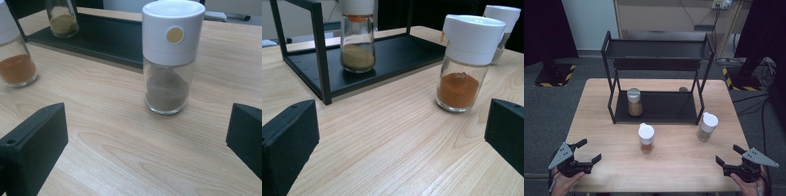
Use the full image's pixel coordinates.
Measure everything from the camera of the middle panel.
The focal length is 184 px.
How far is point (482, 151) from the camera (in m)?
0.23
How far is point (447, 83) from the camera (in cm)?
27.1
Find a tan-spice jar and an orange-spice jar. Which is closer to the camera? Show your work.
Tan-spice jar: at (357, 34), depth ≈ 32.1 cm
Orange-spice jar: at (461, 66), depth ≈ 24.9 cm
Compare the depths: 24.9 < 32.1
Answer: orange-spice jar
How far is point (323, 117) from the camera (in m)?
0.26
